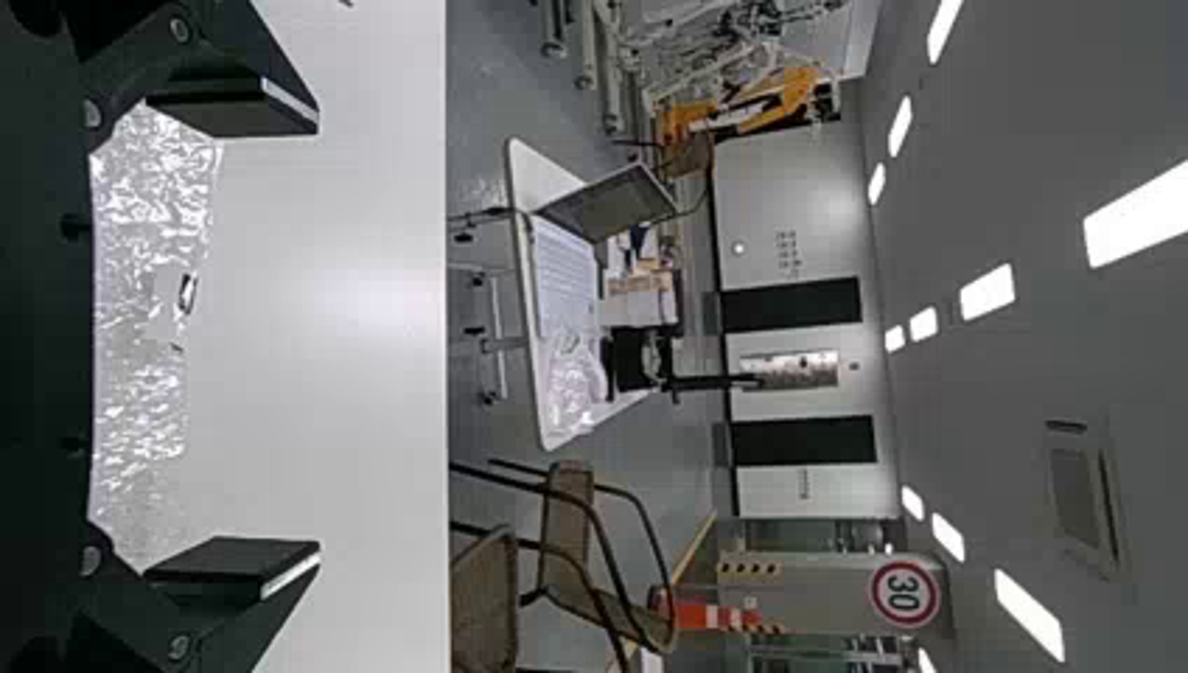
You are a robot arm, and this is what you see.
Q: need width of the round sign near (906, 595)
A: It's about 469 millimeters across.
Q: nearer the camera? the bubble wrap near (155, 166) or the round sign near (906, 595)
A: The bubble wrap is in front.
